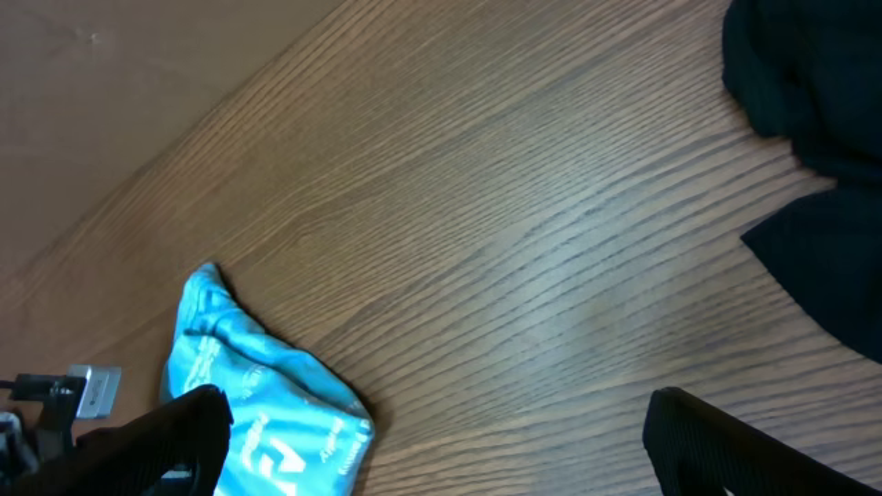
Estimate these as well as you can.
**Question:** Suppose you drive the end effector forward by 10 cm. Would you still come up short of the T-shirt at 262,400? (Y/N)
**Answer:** Y

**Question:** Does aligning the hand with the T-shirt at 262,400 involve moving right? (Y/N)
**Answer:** N

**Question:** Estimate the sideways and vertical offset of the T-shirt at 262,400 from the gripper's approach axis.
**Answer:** left: 15.0 cm, down: 20.4 cm

